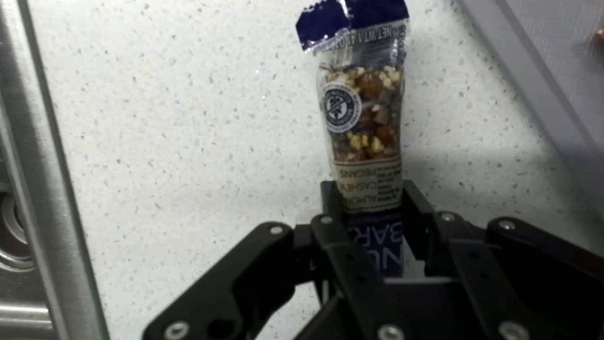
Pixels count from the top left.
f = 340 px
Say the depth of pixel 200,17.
About 7.5 in.
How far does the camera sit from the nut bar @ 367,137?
5.4 in.
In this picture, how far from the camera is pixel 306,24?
Approximately 5.4 in.
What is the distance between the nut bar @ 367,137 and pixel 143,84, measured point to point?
Around 5.7 in.
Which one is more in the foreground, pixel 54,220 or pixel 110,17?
Looks like pixel 110,17.
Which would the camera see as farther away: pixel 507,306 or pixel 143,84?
Pixel 143,84, I'd say.
